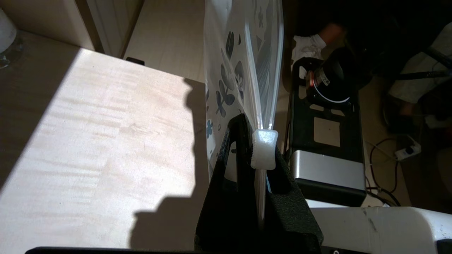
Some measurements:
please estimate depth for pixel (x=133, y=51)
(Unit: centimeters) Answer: Pixel (x=133, y=51) sits 111.1 centimeters from the camera.
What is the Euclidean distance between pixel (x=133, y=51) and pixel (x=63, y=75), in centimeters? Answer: Measured in 3D, the distance from pixel (x=133, y=51) to pixel (x=63, y=75) is 94.6 centimeters.
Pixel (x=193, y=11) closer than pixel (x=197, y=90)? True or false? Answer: false
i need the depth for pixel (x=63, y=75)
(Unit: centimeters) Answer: The camera is separated from pixel (x=63, y=75) by 26.3 centimeters.
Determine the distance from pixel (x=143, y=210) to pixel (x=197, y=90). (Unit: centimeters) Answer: distance from pixel (x=143, y=210) to pixel (x=197, y=90) is roughly 15.7 centimeters
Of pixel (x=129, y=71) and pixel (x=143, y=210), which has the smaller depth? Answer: From the camera's viewpoint, the closer of pixel (x=129, y=71) and pixel (x=143, y=210) is pixel (x=143, y=210).
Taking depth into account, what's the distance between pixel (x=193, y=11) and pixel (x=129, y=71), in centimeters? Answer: The straight-line distance between pixel (x=193, y=11) and pixel (x=129, y=71) is 118.6 centimeters.
